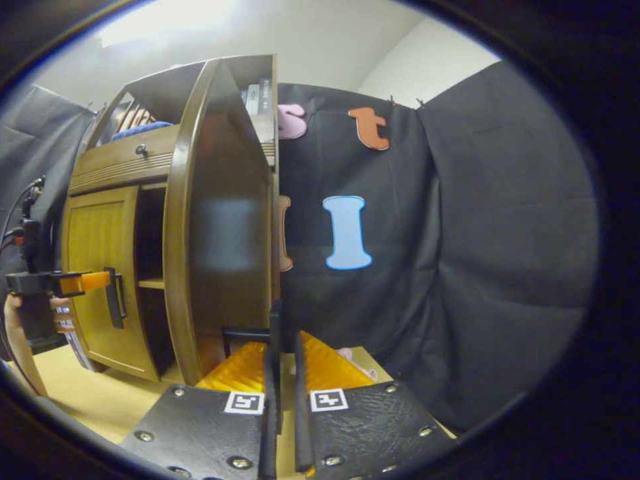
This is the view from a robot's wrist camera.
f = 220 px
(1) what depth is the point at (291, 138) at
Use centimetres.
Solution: Approximately 75.3 cm.
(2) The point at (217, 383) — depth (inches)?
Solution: Approximately 2.6 in.
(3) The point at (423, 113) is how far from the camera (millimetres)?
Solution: Estimated at 930 mm.
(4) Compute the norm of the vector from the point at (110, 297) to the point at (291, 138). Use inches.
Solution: I get 32.5 in.
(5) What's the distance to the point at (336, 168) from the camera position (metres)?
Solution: Looks like 0.797 m.
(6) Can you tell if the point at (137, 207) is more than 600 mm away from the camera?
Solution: No
